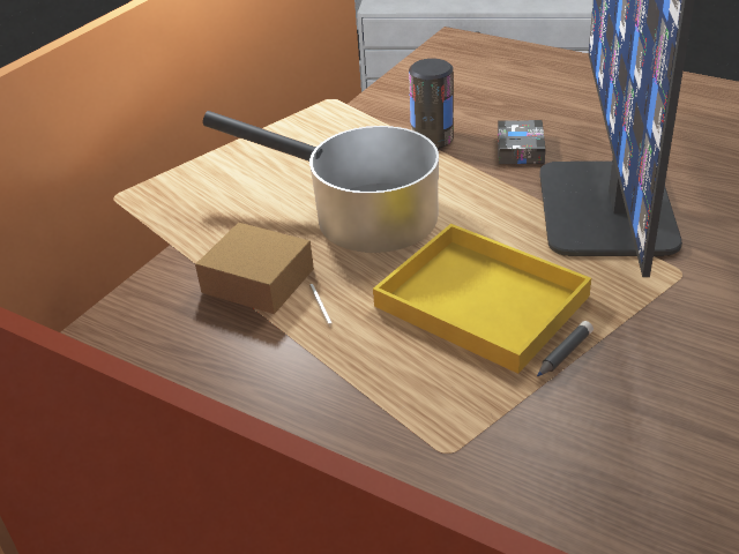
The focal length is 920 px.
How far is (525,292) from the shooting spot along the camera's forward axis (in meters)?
1.124

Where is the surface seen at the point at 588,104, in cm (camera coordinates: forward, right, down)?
(149.4, 35.5, -28.0)

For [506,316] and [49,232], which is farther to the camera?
[49,232]

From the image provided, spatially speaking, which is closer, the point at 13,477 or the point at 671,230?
the point at 13,477

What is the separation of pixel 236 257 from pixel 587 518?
52.6 centimetres

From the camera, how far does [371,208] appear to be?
1.166 metres

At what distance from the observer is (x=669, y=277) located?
113.4 cm

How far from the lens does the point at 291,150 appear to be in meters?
1.251

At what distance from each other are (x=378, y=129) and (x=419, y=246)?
186mm

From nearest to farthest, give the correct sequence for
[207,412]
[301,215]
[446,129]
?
[207,412], [301,215], [446,129]

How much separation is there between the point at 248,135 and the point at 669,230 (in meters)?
0.574

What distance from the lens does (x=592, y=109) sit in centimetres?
148.1

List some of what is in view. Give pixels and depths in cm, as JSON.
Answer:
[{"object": "monitor", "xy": [636, 133], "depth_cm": 101.3}, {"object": "can", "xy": [432, 99], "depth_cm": 135.6}, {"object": "tray", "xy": [483, 296], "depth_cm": 112.4}, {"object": "marker", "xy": [566, 347], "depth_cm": 102.6}]

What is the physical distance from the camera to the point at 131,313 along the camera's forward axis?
1146 millimetres

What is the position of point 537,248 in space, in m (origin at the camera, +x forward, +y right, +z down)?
(1.197, 0.218, -0.037)

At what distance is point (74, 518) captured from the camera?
101.3 cm

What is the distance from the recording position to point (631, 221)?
1.050 meters

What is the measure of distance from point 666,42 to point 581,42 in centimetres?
198.5
